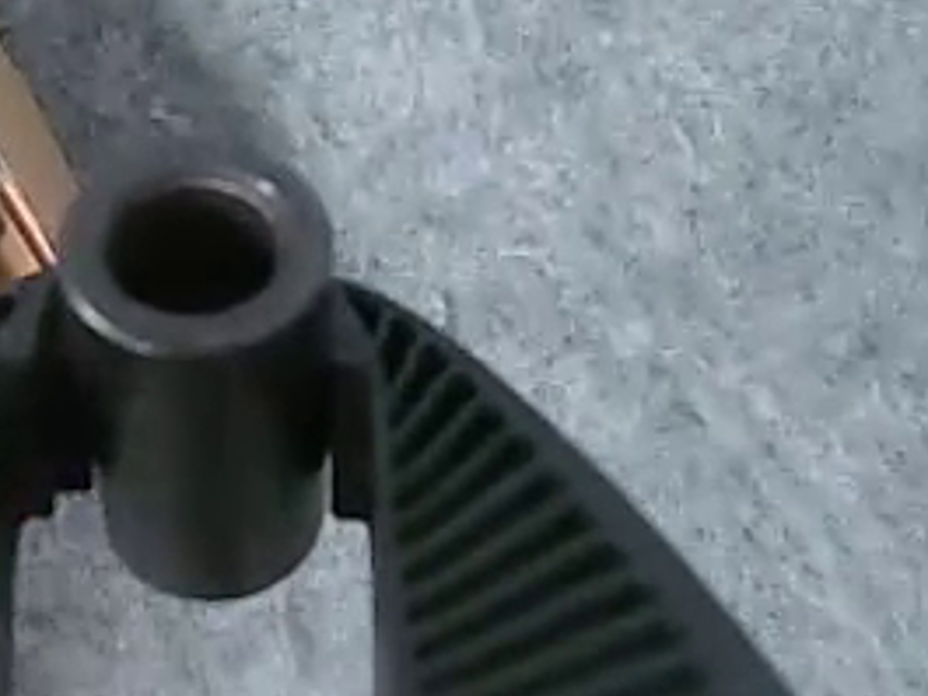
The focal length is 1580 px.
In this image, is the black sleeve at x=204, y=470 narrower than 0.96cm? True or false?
false
